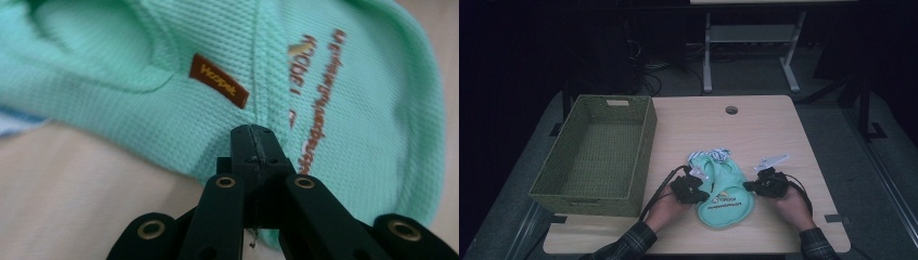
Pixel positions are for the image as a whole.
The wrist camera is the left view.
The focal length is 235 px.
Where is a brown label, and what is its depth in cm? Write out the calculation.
Position in the image: (219, 80)
Endpoints: (191, 64), (246, 98)
Size in pixels = √((246 - 191)² + (98 - 64)²) = 65 px
Actual size ≈ 3.0 cm
Distance from the camera = focal length · actual size / size in pixels = 235 · 3.0 / 65 = 10.8 cm
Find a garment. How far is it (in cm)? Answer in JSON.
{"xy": [325, 109], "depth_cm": 11.1}
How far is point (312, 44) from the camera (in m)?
0.128
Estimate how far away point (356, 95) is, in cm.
12.1
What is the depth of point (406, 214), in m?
0.104
